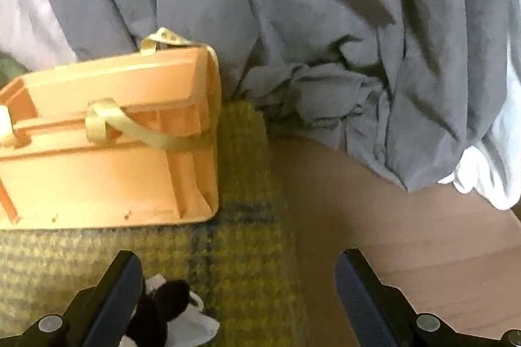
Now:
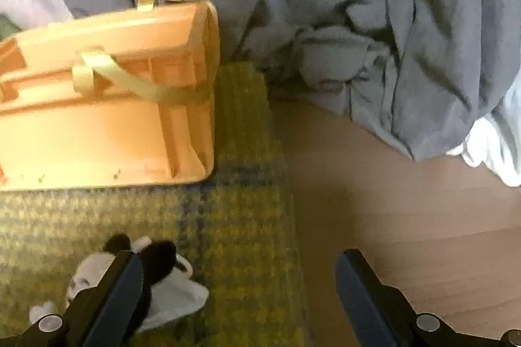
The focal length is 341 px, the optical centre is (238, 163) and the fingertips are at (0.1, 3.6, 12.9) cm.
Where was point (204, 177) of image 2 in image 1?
[210, 217]
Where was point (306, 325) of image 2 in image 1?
out of view
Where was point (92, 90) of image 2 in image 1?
[104, 140]
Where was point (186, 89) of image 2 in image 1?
[192, 138]
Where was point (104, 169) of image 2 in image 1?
[115, 210]
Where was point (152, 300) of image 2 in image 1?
[168, 333]
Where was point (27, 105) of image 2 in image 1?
[40, 151]
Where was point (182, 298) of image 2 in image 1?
[195, 330]
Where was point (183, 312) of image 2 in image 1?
[197, 342]
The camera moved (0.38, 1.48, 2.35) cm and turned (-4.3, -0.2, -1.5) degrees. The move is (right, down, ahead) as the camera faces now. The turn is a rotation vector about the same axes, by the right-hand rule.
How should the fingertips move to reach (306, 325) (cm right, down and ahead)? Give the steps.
Match in image 1: out of view, so can't triangulate
Depth by eye ≈ 21.5 cm
Right of the camera ≈ 4.7 cm
Down from the camera ≈ 11.3 cm
From the fingertips = (right, down, depth) − fingertips = (4.7, 11.3, 21.5) − (0.1, 3.6, 12.9) = (4.6, 7.7, 8.6) cm
Would the fingertips close on that exact spot? no
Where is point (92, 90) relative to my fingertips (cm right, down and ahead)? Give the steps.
Match in image 1: (104, 140)
Lens distortion: too large to triangulate
Depth by eye ≈ 25.5 cm
Right of the camera ≈ -11.8 cm
Down from the camera ≈ -5.9 cm
From the fingertips = (right, down, depth) − fingertips = (-11.8, -5.9, 25.5) − (0.1, 3.6, 12.9) = (-11.9, -9.5, 12.6) cm
Would the fingertips close on that exact spot? no
